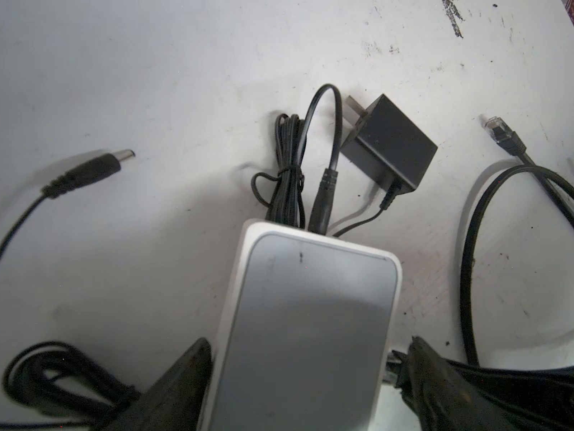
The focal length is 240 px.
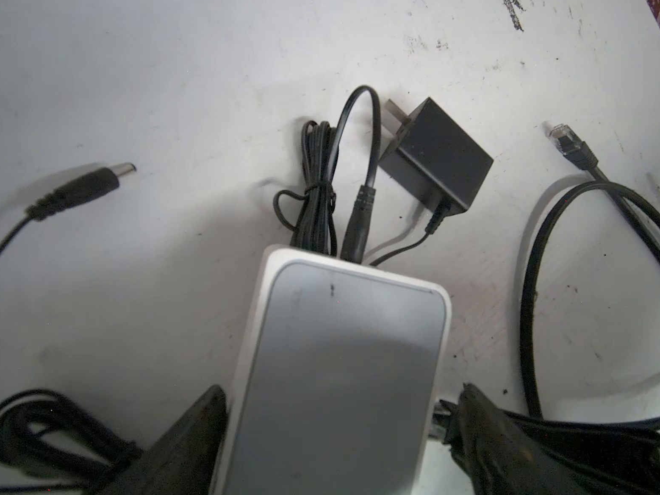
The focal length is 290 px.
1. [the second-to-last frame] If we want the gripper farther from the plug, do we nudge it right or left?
right
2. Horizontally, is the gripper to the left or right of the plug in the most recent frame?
right
